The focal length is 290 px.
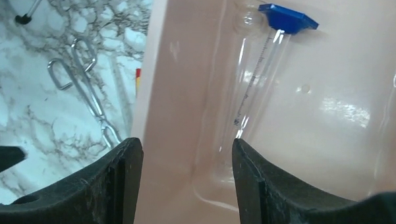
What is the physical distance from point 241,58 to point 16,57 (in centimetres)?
33.9

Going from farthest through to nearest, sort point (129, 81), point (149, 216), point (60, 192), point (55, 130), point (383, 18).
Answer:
point (55, 130) > point (129, 81) > point (383, 18) > point (149, 216) > point (60, 192)

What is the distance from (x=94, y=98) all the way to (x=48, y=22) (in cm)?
13.7

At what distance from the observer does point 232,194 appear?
11.84 inches

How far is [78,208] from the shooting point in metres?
0.070

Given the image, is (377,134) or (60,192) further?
(377,134)

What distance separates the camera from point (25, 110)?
416mm

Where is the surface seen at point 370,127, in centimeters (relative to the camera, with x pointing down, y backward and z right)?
(1.4, -27.1, 16.3)

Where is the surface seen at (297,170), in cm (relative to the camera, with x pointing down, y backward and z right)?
(6.0, -29.4, 10.2)

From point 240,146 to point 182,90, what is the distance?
111 mm

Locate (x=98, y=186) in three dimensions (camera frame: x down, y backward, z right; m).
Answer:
(0.023, -0.086, -0.030)

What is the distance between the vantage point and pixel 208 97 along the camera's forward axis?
0.930 ft

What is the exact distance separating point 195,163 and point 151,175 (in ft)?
0.282

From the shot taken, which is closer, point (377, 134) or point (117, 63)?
point (377, 134)

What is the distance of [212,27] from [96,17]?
192mm

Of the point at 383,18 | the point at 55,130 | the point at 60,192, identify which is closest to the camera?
the point at 60,192

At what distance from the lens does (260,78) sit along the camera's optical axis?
302 mm

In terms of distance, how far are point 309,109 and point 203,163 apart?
0.122 metres

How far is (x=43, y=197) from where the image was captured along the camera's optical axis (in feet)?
0.245

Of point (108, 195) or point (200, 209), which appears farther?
point (200, 209)

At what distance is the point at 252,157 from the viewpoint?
113 mm

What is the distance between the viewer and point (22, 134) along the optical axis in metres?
0.420

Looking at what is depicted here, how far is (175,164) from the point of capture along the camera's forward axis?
0.795ft
